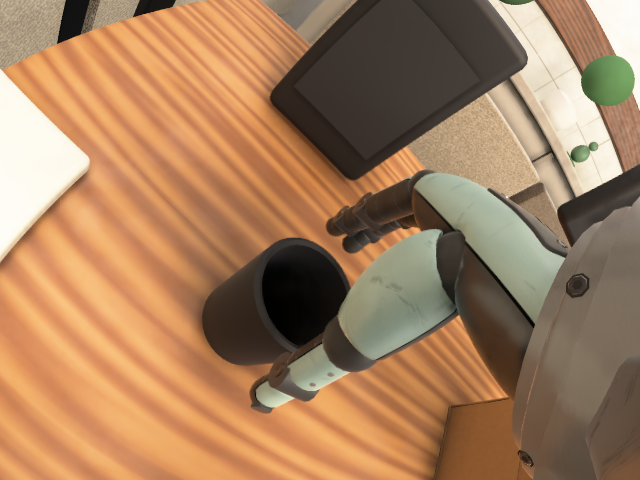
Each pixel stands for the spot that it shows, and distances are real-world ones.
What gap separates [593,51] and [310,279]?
6.997 ft

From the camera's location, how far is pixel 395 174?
428mm

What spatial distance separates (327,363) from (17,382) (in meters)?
0.159

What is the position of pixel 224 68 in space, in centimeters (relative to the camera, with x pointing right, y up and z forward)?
(-9.6, 17.2, 29.4)

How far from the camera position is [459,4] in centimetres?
19.1

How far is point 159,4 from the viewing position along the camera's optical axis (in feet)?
1.262

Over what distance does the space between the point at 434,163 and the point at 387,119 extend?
1.106 meters

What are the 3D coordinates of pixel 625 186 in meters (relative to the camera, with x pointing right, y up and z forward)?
(0.354, 0.062, 0.266)

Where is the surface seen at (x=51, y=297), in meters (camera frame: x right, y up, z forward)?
(-0.144, -0.031, 0.136)

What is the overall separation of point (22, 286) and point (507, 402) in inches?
15.50

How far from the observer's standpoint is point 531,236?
0.061 meters

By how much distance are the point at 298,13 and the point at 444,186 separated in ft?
7.550

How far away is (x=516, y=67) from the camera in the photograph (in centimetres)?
20.6

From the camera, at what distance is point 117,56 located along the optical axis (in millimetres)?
214

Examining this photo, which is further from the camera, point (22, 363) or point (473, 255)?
point (22, 363)

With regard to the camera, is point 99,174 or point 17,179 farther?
point 99,174

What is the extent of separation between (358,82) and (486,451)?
0.357 metres

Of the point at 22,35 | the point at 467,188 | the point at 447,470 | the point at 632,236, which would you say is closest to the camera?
the point at 632,236

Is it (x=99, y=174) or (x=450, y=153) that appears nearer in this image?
(x=99, y=174)

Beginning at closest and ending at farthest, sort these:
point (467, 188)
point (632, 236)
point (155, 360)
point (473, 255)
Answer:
point (632, 236), point (473, 255), point (467, 188), point (155, 360)

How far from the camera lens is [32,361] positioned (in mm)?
116

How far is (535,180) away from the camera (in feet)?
3.751

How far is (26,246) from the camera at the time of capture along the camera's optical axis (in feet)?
0.439
